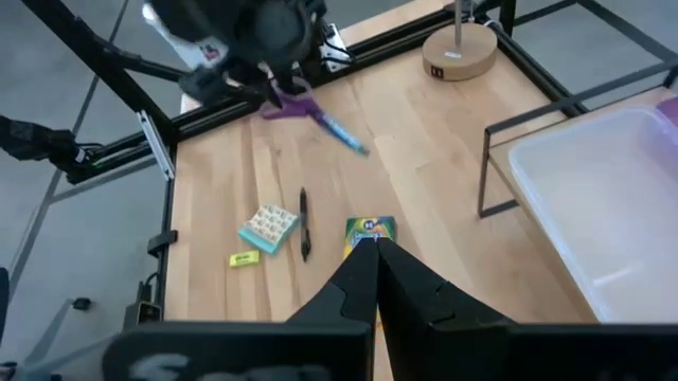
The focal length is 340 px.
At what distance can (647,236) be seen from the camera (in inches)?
10.99

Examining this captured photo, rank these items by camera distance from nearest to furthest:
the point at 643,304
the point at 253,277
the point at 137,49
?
the point at 643,304 → the point at 253,277 → the point at 137,49

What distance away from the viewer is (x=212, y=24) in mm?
260

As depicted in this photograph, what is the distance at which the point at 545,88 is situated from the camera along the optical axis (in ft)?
1.91

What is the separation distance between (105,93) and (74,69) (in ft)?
2.44

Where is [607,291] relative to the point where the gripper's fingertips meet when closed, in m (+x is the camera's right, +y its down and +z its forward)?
(0.201, 0.060, 0.159)

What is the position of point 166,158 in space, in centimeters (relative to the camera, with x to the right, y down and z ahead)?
(-37.5, -7.5, 73.6)

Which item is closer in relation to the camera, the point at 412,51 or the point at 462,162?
the point at 462,162

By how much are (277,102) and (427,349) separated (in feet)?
1.30

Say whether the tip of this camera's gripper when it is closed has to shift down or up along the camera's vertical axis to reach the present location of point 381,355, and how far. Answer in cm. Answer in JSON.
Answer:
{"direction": "down", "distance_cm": 18.6}

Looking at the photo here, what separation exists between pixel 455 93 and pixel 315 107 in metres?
0.34

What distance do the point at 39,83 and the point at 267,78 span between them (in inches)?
161.12

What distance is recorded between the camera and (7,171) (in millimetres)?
2538

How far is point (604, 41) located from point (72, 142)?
7.455 ft

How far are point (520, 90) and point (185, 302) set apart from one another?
674 millimetres

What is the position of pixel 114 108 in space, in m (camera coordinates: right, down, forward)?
(-1.753, -0.656, 2.640)

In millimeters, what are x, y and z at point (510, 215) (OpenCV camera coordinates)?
(241, 32, 484)

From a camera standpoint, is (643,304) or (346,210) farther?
(346,210)

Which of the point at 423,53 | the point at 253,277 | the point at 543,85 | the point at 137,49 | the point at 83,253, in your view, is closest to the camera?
the point at 253,277

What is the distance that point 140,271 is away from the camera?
5.440 feet

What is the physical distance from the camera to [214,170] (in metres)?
0.71

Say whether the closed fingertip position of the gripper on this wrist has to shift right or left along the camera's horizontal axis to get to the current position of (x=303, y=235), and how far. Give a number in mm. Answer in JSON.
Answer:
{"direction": "left", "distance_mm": 69}

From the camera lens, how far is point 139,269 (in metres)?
1.67

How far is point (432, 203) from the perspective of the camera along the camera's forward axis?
527mm

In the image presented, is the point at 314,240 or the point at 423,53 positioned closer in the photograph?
the point at 314,240

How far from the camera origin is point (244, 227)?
0.58 m

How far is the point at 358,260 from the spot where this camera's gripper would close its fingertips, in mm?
24
